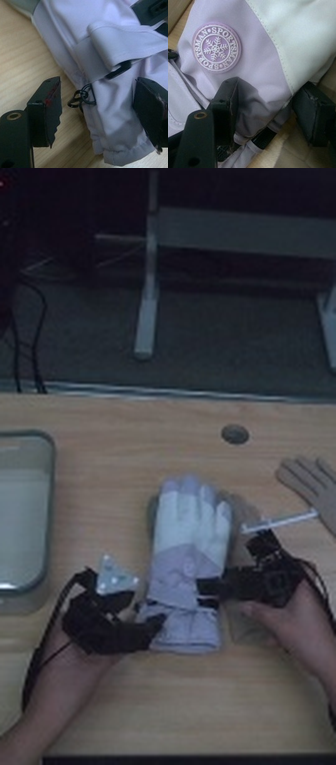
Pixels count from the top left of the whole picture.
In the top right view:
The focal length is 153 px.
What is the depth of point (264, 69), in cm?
8.8
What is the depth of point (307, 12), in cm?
7.7
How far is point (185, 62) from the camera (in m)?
0.119
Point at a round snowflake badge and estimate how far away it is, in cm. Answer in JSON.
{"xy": [216, 48], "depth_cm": 9.4}
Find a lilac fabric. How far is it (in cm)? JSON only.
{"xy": [257, 97], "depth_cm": 8.9}
